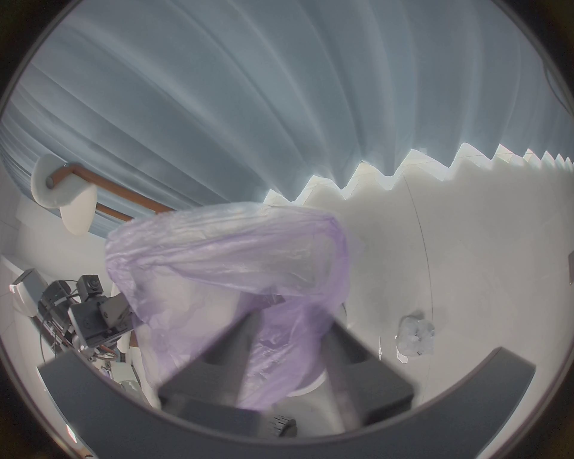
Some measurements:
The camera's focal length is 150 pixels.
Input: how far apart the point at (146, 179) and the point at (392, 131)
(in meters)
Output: 0.817 m.
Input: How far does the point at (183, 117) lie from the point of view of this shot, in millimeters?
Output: 341 mm.
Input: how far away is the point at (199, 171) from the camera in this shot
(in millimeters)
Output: 448 mm.
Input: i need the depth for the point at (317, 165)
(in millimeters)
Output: 491 mm.
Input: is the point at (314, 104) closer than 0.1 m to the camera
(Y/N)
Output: N.
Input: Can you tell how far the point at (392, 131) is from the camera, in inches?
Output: 10.7 in.
